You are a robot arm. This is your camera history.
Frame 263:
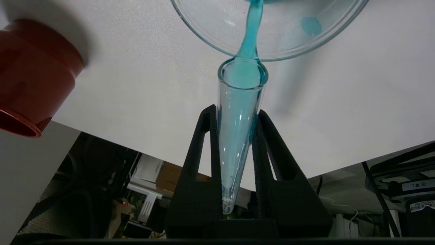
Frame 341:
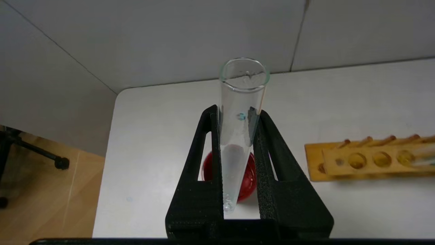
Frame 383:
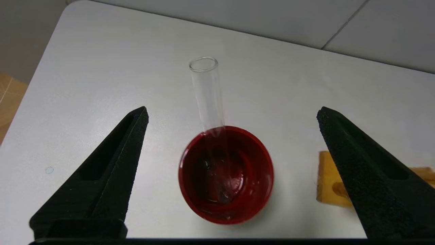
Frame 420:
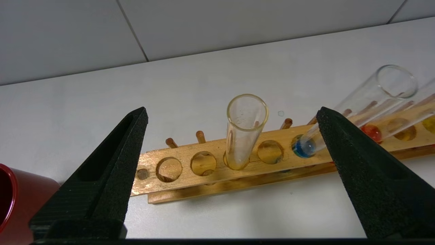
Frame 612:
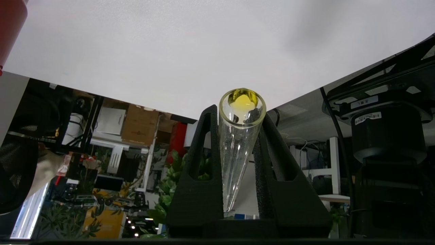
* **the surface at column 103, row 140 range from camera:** 255.4 centimetres
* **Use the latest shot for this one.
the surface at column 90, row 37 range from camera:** 27.0 centimetres
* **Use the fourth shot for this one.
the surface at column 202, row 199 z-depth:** 26.4 centimetres
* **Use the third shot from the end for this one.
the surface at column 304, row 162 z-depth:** 28.9 centimetres
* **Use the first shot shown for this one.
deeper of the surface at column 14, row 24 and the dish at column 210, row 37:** the surface at column 14, row 24
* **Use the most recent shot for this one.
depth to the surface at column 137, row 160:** 301.2 centimetres
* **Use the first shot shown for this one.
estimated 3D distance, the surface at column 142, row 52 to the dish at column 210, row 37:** 10.9 centimetres
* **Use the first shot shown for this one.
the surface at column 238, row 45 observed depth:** 12.8 centimetres
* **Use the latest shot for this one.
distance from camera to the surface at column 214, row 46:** 25.9 centimetres
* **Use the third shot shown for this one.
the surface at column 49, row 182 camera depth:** 25.7 centimetres
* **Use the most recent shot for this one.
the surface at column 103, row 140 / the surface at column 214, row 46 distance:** 266.3 centimetres
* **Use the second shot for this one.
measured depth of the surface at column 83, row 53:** 39.5 centimetres
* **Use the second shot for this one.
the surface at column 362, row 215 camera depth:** 34.5 centimetres
